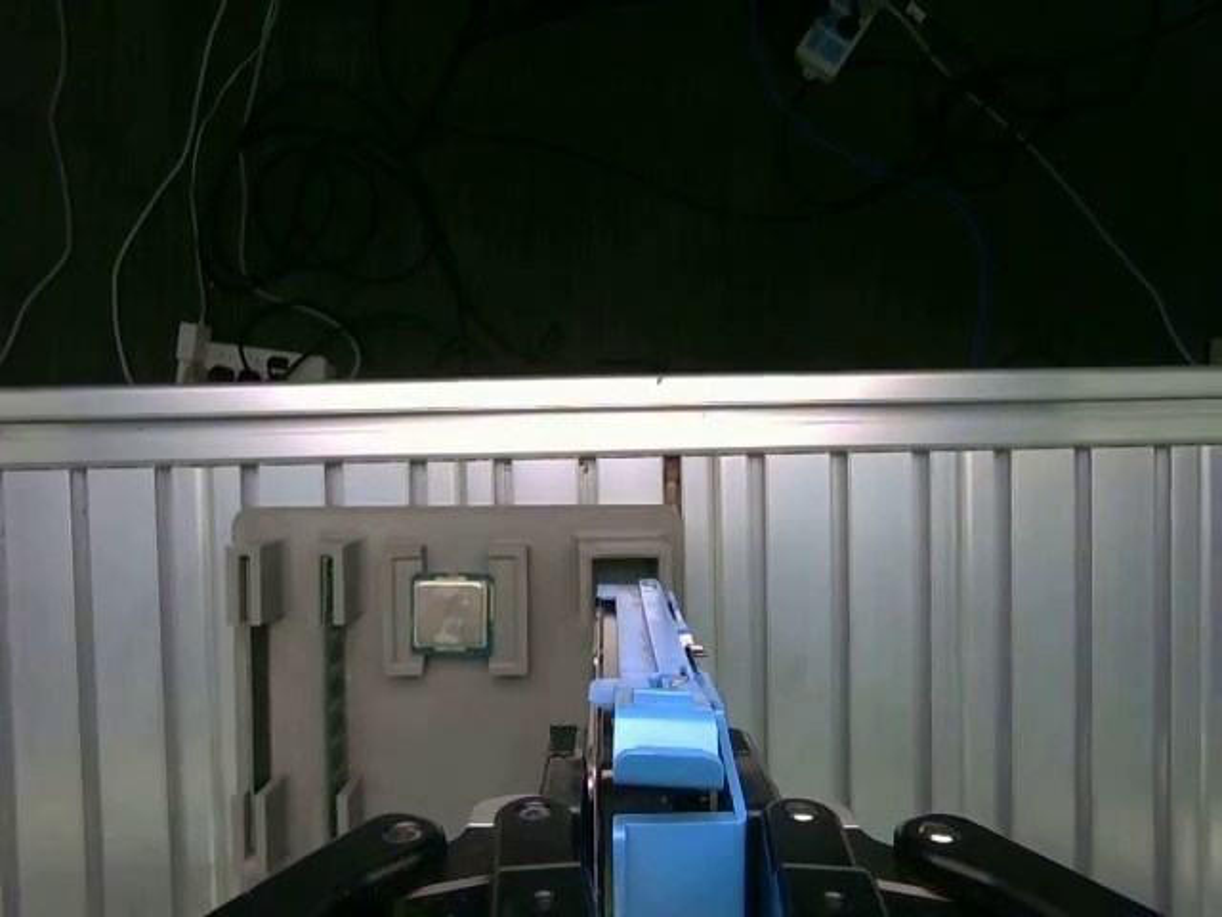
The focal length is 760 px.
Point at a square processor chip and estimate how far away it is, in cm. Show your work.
Pixel: (451, 614)
Endpoints: (451, 575), (451, 652)
Apparent span = 652 - 575 = 77 px
Real span ~ 3.4 cm
Distance = focal length * real span / apparent span = 760 * 3.4 / 77 = 33.6 cm
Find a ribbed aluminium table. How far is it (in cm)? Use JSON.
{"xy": [953, 633], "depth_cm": 36.5}
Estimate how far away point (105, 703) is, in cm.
35.6
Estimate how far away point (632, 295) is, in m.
1.203
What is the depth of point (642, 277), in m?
1.203
